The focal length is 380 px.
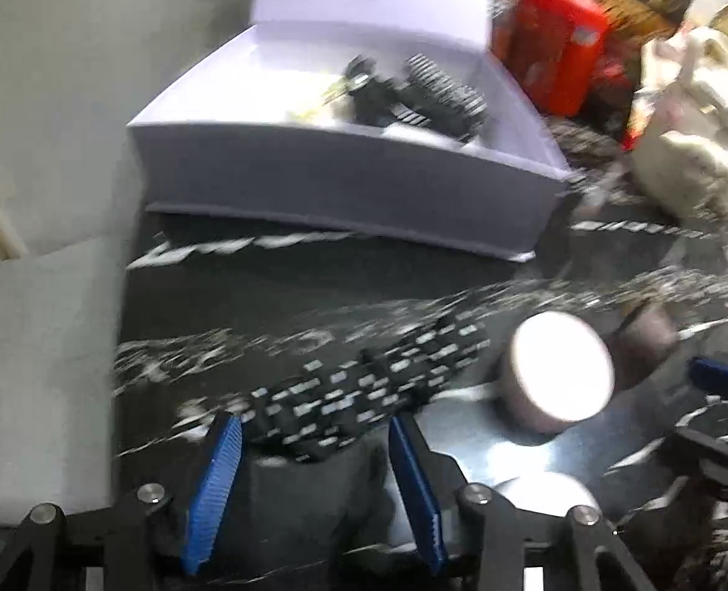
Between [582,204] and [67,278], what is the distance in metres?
0.699

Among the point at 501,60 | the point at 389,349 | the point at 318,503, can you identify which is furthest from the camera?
the point at 501,60

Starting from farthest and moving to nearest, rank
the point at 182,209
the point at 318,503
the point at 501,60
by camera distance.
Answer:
the point at 501,60 → the point at 182,209 → the point at 318,503

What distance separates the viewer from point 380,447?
0.135 meters

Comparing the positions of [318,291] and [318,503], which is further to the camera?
[318,291]

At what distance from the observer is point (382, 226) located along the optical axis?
19.9cm

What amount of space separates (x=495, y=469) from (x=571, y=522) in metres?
0.071

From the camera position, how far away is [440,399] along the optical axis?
15.0cm

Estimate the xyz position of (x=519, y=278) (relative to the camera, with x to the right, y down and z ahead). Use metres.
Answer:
(0.086, -0.010, 0.197)

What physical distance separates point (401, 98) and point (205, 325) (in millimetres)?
218

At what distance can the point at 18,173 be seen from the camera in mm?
418

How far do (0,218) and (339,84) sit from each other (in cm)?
68.6

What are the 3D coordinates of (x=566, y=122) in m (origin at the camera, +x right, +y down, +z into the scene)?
(0.242, -0.203, 0.365)

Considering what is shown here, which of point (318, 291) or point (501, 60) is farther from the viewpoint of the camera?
point (501, 60)

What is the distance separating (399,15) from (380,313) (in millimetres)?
293

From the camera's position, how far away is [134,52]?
1.219 feet

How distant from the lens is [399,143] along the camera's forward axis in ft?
0.521

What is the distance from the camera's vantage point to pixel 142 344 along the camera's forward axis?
5.77 inches

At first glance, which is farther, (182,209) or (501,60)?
(501,60)

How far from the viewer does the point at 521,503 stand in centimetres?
9.3

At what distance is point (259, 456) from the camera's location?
126 millimetres

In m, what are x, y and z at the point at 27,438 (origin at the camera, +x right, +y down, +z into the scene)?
(-0.437, 0.185, 0.323)

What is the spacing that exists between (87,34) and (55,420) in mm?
532
